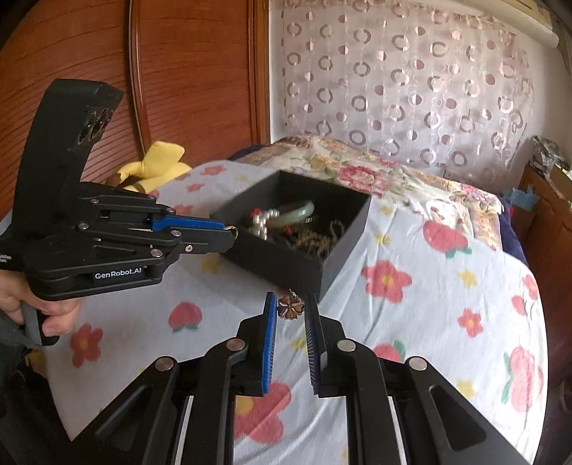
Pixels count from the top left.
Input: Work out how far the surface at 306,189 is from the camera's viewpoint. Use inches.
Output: 11.5 in
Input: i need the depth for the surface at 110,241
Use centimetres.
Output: 10.2 cm
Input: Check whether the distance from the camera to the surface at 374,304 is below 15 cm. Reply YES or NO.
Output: NO
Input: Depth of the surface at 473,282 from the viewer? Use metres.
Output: 0.208 m
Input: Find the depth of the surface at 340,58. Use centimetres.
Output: 154.7 cm
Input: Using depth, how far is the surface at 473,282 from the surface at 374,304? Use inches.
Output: 5.6 in
